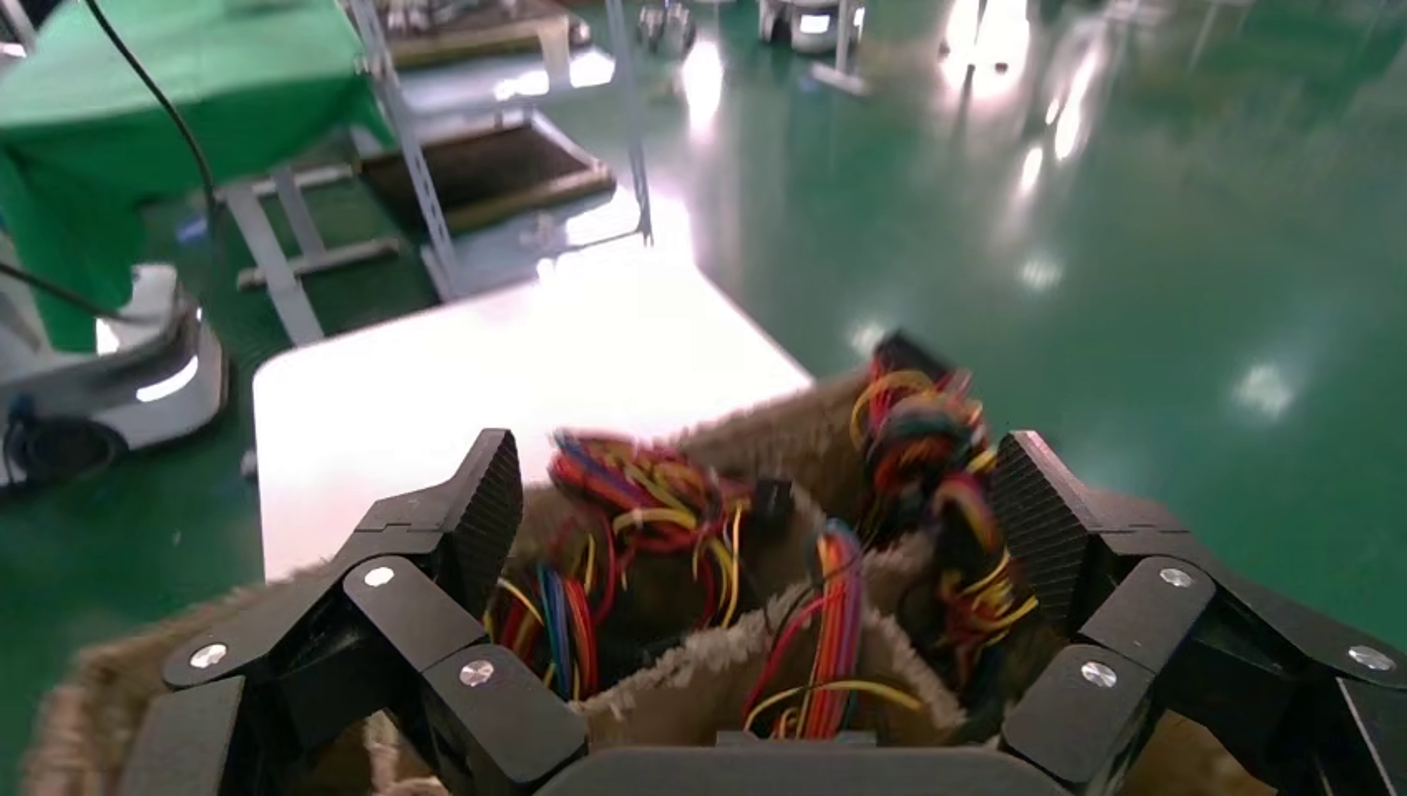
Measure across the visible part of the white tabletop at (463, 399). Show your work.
Physical size: about 57.6 cm
Edges: (259, 473), (732, 303)
Size in the image = sqrt((732 - 259)^2 + (473 - 303)^2) = 503 px
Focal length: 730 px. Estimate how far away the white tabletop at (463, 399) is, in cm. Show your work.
Depth = focal length * physical size / size in the image = 730 * 57.6 / 503 = 83.6 cm
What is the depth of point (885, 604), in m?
0.336
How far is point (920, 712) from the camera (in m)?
0.280
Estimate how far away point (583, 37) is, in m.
1.660
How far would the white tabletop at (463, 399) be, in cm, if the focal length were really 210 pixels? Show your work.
Depth = focal length * physical size / size in the image = 210 * 57.6 / 503 = 24.0 cm
